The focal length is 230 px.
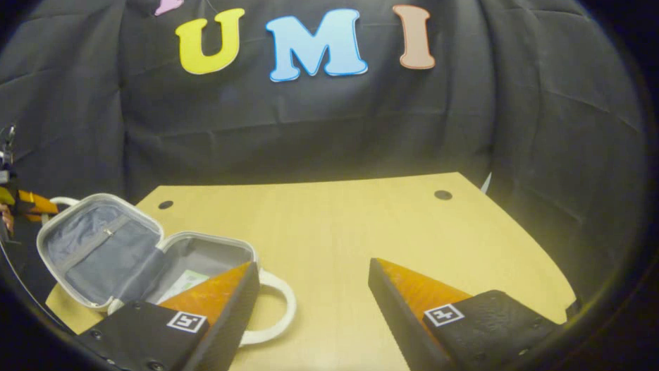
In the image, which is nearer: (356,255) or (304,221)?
(356,255)

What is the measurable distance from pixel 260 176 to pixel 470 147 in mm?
854

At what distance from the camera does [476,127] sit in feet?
2.38

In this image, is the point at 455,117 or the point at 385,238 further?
the point at 455,117

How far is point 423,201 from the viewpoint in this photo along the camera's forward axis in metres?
0.58

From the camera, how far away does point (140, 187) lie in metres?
0.81

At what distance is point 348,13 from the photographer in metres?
0.55

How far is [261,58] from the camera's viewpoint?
637mm

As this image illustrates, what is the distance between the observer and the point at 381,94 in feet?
2.29

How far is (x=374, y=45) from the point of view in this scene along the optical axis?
613 mm

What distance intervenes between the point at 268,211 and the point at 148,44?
3.247ft

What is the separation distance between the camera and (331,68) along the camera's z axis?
658 mm

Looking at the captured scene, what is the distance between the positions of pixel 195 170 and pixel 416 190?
849mm

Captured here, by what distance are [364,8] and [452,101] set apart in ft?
1.66

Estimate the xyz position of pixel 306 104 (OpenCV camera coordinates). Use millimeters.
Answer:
(-77, -312, 718)

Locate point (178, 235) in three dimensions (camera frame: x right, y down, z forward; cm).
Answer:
(-29.9, 12.3, 36.8)

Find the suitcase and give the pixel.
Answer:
(140, 256)

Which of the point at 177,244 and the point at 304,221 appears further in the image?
the point at 304,221
